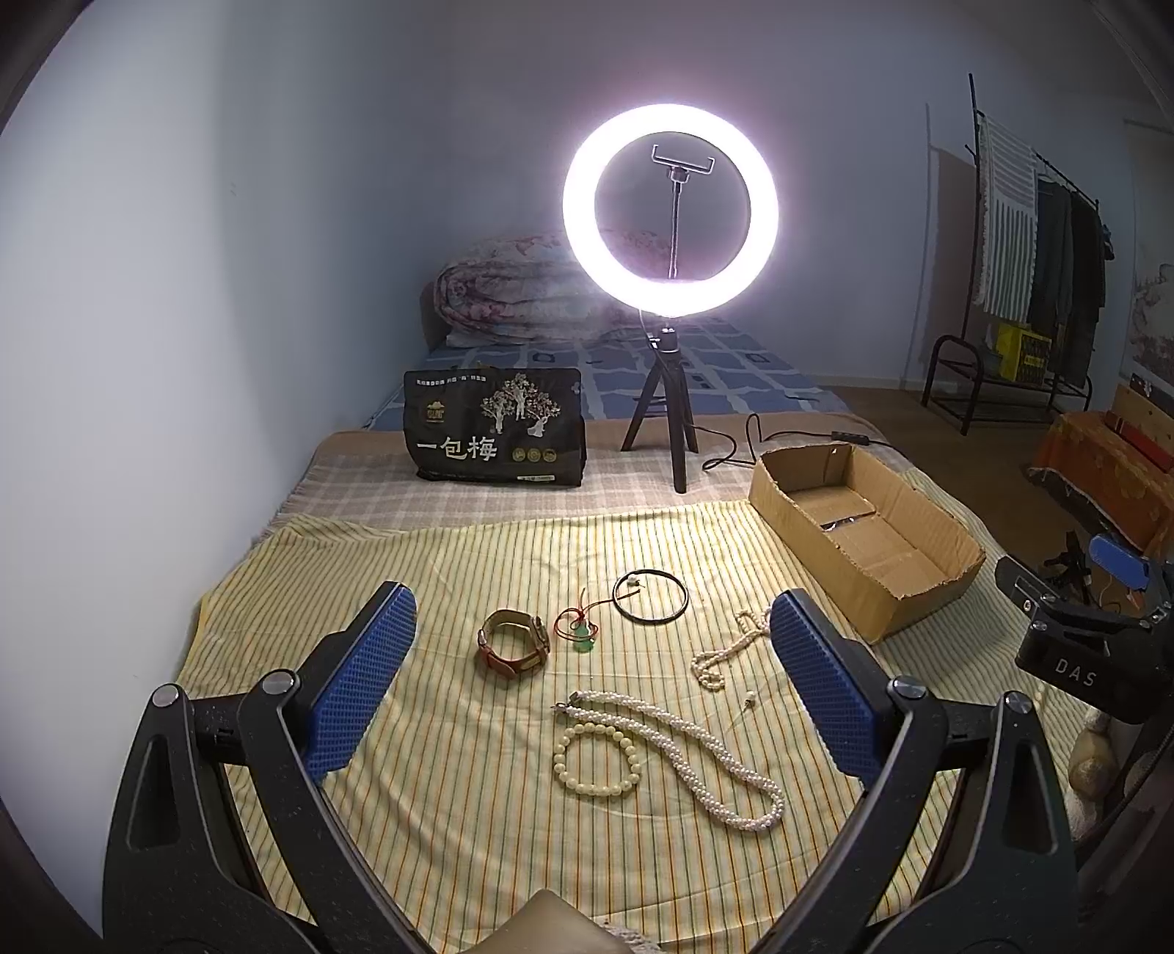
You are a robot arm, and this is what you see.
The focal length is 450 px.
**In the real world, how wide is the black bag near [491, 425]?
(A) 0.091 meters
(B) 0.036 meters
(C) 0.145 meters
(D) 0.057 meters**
C

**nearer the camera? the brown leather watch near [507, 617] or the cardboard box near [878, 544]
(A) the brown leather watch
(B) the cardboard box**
A

